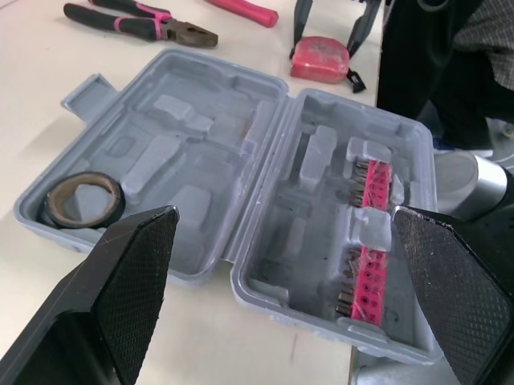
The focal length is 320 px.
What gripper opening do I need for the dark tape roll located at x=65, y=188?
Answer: Best guess: 45 mm.
